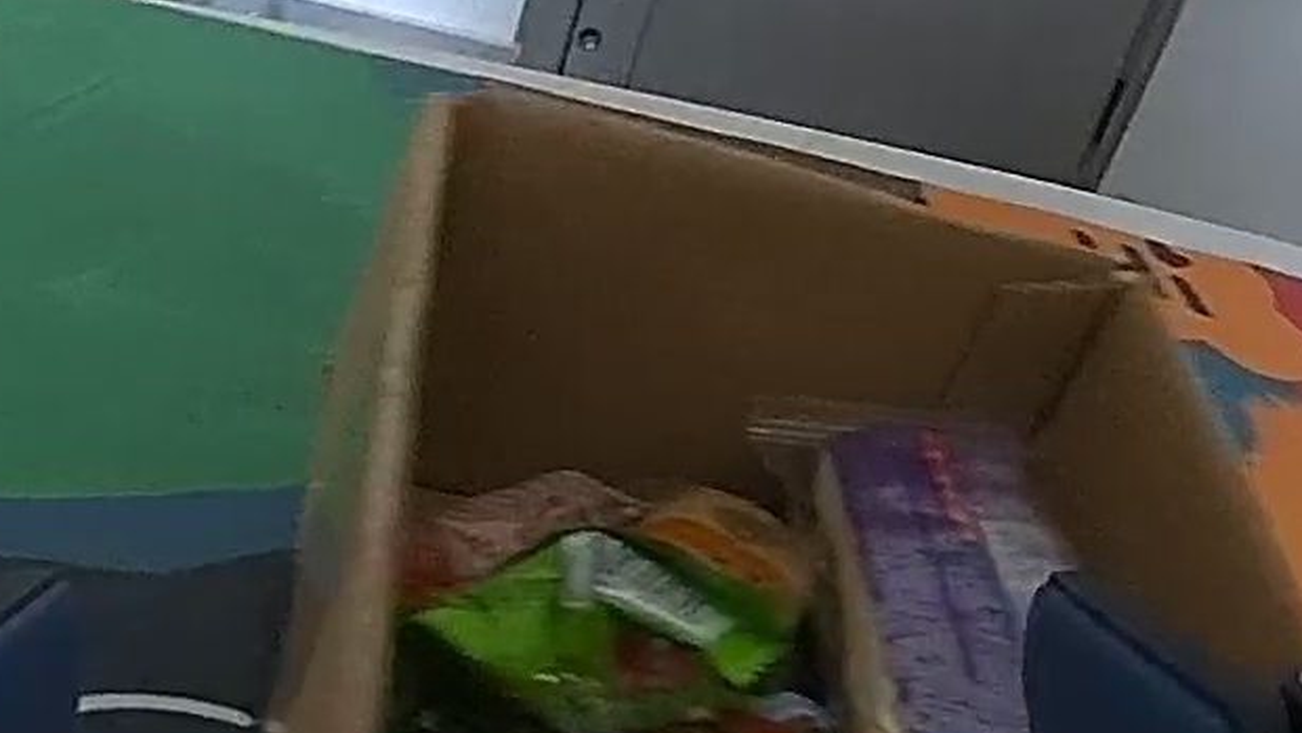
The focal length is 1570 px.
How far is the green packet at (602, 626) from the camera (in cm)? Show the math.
Actual size ≈ 3.0 cm
Edges: (556, 732), (637, 549)
Apparent size = √((637 - 556)² + (732 - 549)²) = 200 px
Depth = focal length × actual size / apparent size = 1570 × 3.0 / 200 = 23.6 cm
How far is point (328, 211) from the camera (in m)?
0.450
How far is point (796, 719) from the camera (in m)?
0.263
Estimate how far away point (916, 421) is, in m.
0.326
